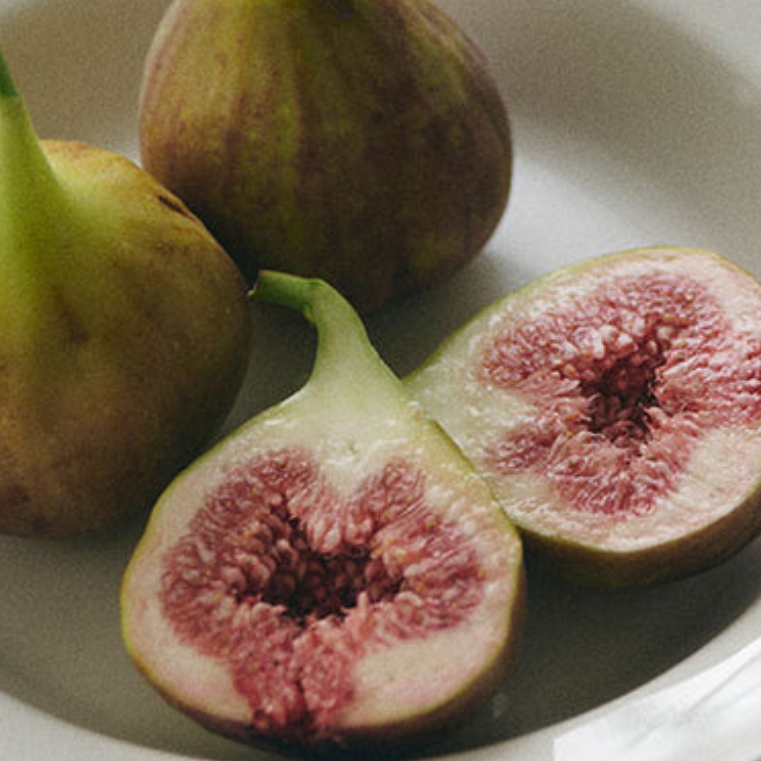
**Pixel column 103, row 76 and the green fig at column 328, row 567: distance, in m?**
0.109 m

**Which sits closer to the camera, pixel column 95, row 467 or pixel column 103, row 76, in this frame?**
Pixel column 95, row 467

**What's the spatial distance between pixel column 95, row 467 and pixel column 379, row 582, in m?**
0.039 m

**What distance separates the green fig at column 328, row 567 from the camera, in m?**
0.438 m

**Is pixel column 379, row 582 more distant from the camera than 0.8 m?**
No

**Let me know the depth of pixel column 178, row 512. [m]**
0.438 m

